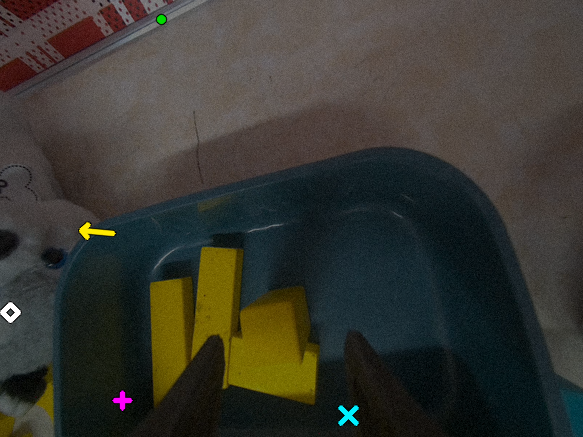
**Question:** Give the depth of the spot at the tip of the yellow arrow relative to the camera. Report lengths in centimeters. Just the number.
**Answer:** 17.7

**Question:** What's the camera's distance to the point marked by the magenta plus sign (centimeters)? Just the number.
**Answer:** 16.9

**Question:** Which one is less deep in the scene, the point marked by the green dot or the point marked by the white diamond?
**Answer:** point marked by the white diamond

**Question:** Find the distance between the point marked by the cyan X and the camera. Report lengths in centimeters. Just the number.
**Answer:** 16.4

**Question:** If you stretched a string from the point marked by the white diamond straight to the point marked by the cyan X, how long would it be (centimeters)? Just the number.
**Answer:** 21.8

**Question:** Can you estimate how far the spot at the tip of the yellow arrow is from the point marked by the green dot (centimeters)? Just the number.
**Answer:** 22.2

